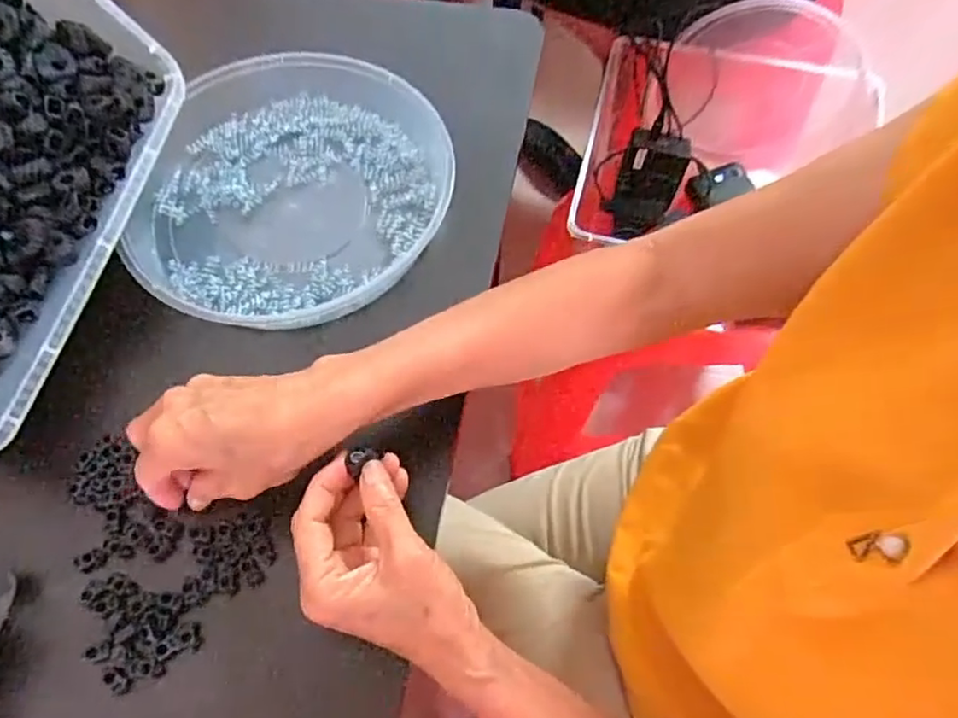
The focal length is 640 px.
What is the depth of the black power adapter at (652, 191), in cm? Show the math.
Edges: (665, 133), (626, 240)
True span ≈ 13.8 cm
Span in pixels = √((665 − 626)² + (240 − 133)²) = 114 px
Depth = focal length × true span / span in pixels = 640 × 13.8 / 114 = 77.5 cm
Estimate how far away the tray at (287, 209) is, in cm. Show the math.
Edges: (139, 196), (452, 196)
True span ≈ 22.4 cm
Span in pixels = 452 − 139 = 313 px
Depth = focal length × true span / span in pixels = 640 × 22.4 / 313 = 45.8 cm
